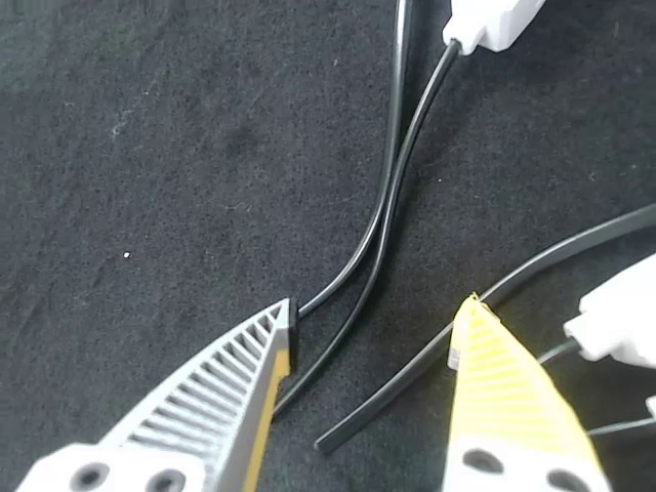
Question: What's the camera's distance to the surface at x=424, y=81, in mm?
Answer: roughly 149 millimetres

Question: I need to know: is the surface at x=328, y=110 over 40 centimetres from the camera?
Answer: no

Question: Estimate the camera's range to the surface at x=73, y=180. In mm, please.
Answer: roughly 188 millimetres

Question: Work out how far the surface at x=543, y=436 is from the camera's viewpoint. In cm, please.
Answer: roughly 7.8 centimetres

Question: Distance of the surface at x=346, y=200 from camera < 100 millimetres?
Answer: no

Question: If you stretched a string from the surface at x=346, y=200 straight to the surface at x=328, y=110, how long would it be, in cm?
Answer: roughly 3.2 centimetres

